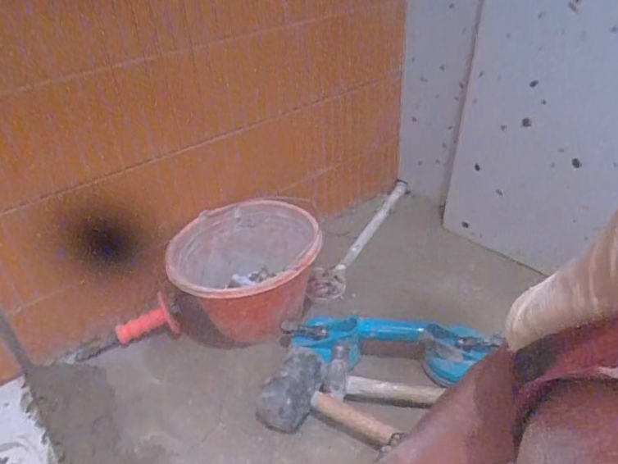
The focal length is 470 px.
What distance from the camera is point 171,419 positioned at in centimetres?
68.7

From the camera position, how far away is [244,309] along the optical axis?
29.36 inches

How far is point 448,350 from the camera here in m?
0.702

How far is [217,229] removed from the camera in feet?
2.790

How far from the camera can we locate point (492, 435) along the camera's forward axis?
41.6 cm

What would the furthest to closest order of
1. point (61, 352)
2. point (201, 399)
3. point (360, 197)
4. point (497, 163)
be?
point (360, 197) → point (497, 163) → point (61, 352) → point (201, 399)

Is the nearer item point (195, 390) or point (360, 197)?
point (195, 390)

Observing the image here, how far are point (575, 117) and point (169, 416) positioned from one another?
78.9cm

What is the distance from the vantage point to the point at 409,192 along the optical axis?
1.214 m

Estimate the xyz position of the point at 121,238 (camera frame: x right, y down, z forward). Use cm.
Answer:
(-31.4, 1.2, 79.3)

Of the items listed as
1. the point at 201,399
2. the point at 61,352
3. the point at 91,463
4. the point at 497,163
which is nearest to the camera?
the point at 91,463

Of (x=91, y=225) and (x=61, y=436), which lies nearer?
(x=61, y=436)

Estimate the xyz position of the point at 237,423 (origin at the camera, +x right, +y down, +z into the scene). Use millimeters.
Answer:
(-101, 271, 669)

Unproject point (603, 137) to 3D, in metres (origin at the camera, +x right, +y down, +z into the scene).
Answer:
(0.449, -0.144, 0.721)

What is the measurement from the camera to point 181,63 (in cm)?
71.0

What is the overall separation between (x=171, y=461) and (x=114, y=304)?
1.046ft

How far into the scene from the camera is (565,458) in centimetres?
19.7

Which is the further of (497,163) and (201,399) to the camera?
(497,163)

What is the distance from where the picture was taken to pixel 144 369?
76.5 cm

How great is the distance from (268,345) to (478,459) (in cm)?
43.8

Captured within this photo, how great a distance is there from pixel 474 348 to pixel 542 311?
0.416m

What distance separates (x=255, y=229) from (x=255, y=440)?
14.86 inches

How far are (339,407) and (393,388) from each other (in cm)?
8.7
